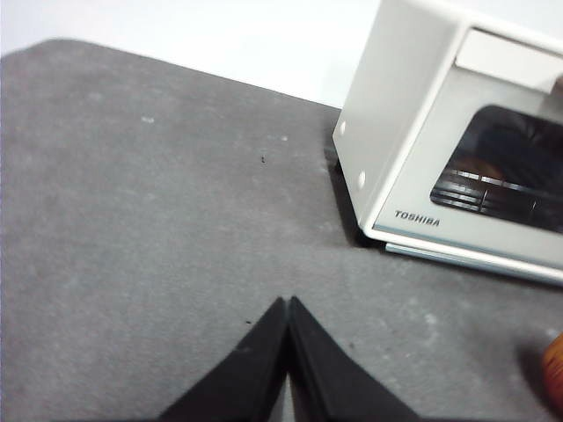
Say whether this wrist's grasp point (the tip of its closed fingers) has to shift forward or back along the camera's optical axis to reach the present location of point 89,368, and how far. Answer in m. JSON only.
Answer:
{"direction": "forward", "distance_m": 0.091}

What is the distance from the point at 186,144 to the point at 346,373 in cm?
41.4

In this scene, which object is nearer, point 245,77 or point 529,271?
point 529,271

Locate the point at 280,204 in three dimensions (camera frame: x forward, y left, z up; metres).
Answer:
(0.404, 0.008, 0.007)

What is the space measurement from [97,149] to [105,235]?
5.19 inches

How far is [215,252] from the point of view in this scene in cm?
31.8

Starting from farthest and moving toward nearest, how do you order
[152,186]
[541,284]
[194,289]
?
[541,284] → [152,186] → [194,289]

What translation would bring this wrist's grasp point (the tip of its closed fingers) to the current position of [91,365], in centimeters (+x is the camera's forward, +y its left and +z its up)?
(9.3, 10.7, -5.3)

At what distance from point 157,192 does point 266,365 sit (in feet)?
0.999

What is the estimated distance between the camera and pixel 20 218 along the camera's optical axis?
0.954 feet

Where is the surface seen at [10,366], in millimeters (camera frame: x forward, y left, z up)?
(204, 141, -79)

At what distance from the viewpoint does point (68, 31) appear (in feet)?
2.108

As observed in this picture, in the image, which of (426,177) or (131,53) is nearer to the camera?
(426,177)

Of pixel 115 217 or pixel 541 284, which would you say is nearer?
pixel 115 217

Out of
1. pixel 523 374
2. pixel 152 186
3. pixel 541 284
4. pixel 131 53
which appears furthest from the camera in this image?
pixel 131 53

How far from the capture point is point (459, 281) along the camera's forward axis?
0.380m

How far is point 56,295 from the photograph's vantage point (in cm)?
24.5

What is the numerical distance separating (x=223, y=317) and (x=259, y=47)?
1.755ft

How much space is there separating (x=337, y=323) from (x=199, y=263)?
0.112 metres

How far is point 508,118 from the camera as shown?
293 millimetres

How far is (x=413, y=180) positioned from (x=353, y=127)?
0.450 feet

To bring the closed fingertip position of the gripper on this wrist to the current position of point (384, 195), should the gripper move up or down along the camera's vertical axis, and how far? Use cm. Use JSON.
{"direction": "up", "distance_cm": 4.3}

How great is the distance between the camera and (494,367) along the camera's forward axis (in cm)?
30.1

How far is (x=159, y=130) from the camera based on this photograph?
0.464 meters

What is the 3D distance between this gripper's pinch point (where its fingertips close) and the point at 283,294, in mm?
181

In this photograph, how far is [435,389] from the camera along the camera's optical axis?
26.9 cm

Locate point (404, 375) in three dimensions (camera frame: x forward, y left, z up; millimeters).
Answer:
(271, -78, -111)
